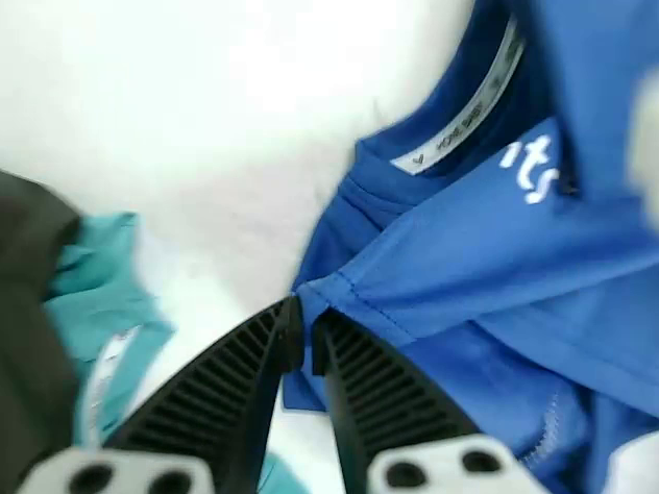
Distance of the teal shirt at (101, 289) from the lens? 21.2 cm
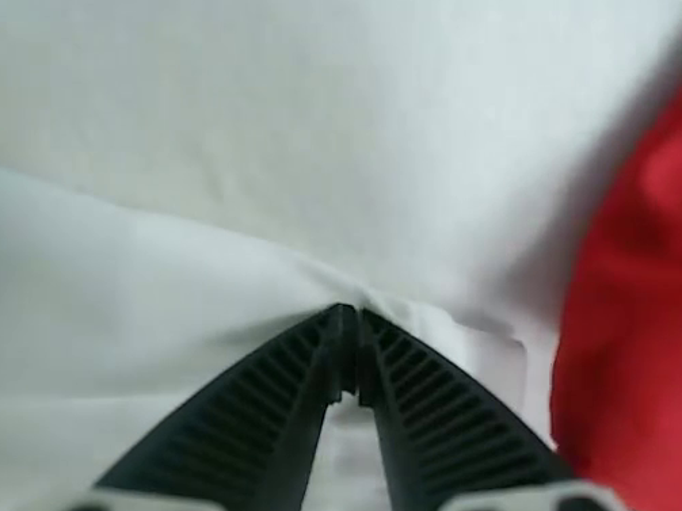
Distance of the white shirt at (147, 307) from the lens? 12.5 cm
